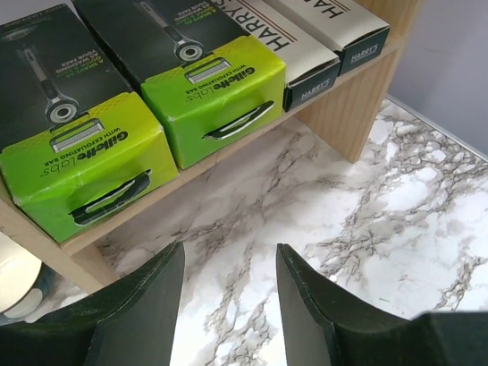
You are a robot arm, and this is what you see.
am i left of the white box at (312,65)
A) No
B) Yes
B) Yes
Relative to my gripper, is the marble on the left or the right?
A) right
B) left
A) right
Determine the axial distance between the fingertips and the white box at (312,65).
A) 18.4 centimetres
B) 9.9 centimetres
C) 34.2 centimetres
A) 18.4 centimetres
Does the TCP fall short of the marble after 10 centimetres along its heading?
A) Yes
B) No
A) Yes
